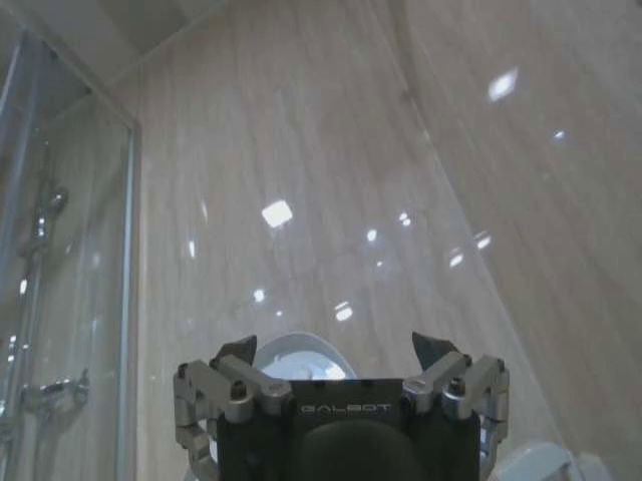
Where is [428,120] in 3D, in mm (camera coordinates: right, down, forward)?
(311, -283, 968)

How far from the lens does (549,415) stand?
2.124 ft

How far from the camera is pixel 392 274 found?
0.86 metres

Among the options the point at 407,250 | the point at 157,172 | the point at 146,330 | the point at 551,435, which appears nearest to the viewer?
the point at 551,435

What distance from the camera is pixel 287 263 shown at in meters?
0.99

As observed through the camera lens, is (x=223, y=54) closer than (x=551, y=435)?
No

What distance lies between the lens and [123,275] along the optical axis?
1171mm

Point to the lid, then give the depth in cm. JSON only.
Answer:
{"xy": [302, 357], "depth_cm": 61.6}

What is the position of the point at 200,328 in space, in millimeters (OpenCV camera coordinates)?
(-391, 192, 1018)

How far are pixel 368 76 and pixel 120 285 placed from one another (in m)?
1.05

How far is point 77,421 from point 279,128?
3.063 ft

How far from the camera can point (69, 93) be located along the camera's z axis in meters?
1.20

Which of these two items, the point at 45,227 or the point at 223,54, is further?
the point at 223,54

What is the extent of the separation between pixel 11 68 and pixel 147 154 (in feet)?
1.51

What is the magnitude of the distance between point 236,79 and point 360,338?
101.6cm

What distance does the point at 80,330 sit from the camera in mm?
1009

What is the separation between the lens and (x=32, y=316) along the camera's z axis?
0.91 meters

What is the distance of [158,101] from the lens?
1.53 metres
